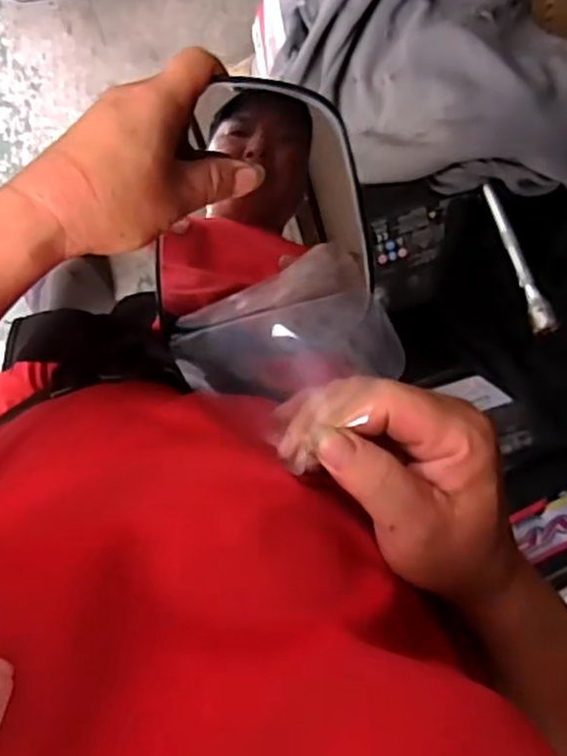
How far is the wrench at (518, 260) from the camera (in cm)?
74.4
